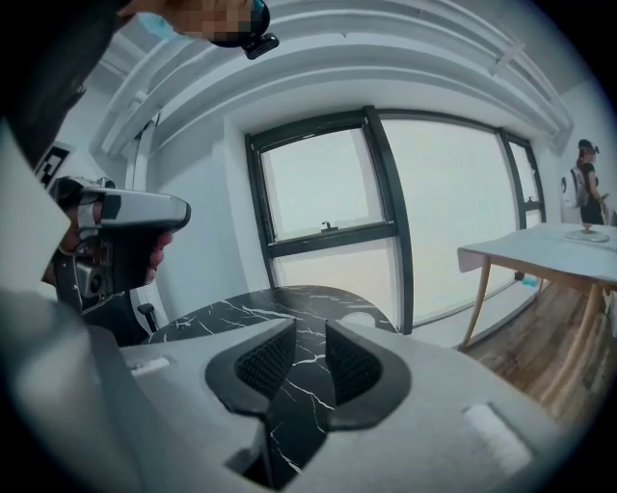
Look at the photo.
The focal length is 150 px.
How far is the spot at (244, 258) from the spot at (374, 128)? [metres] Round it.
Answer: It's about 1.17 metres.
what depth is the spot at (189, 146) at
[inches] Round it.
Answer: It's 28 inches away.
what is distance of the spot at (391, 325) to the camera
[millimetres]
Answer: Close to 273 millimetres.
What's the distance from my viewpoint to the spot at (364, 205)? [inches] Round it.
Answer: Somewhere near 38 inches.
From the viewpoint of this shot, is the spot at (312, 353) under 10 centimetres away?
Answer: Nope
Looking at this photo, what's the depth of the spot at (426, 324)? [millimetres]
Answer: It's 936 millimetres away.
